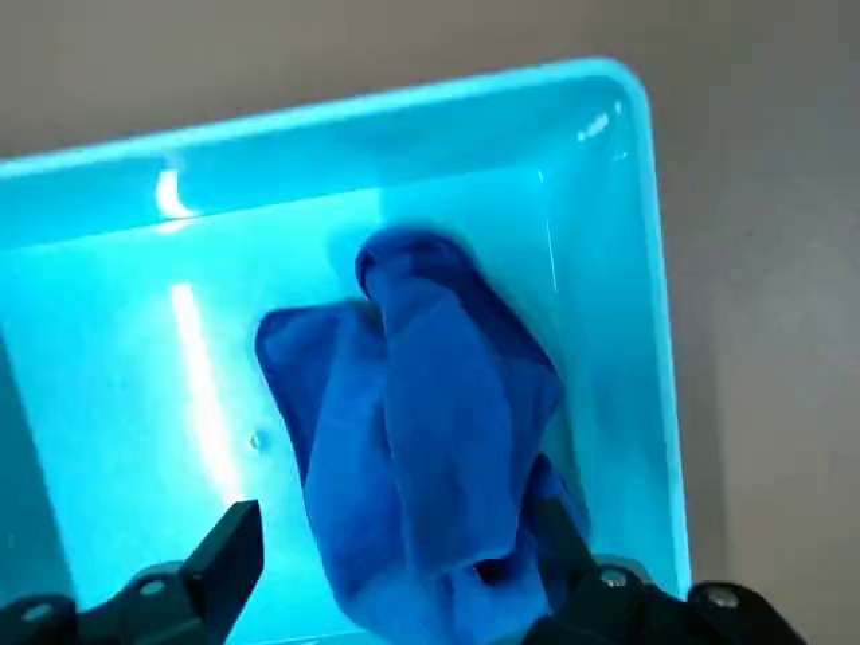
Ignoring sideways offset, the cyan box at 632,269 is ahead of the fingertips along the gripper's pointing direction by 0.9 centimeters.
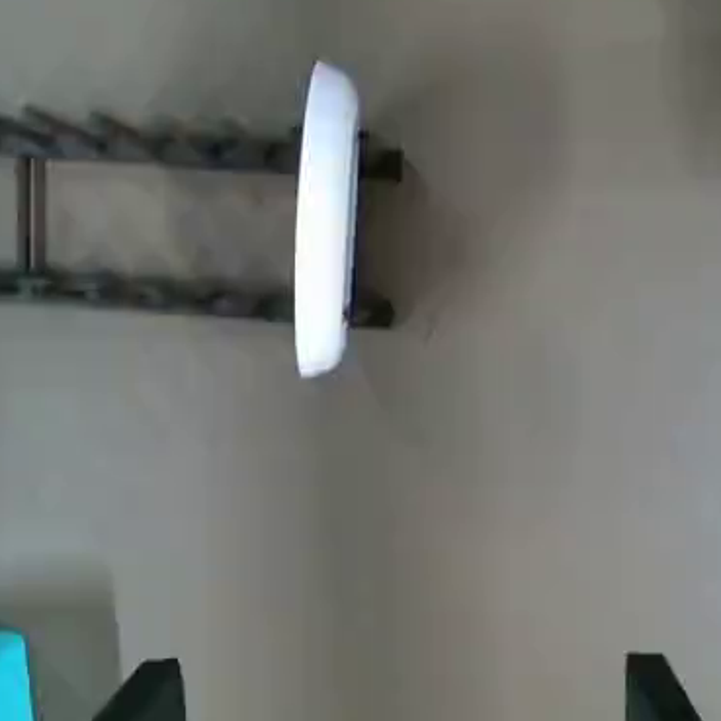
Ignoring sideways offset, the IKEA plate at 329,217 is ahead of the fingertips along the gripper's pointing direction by 23.3 centimeters.
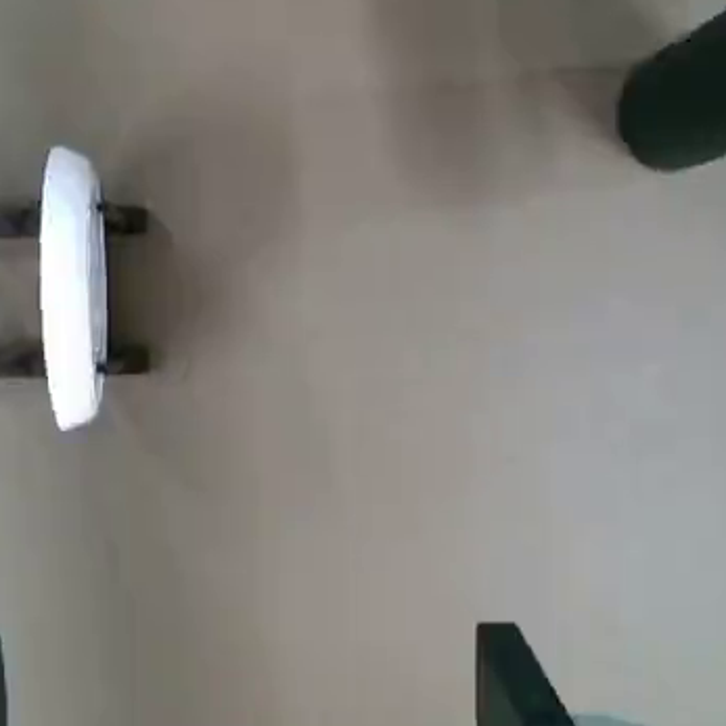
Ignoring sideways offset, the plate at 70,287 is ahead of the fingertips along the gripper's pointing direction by 29.9 centimeters.
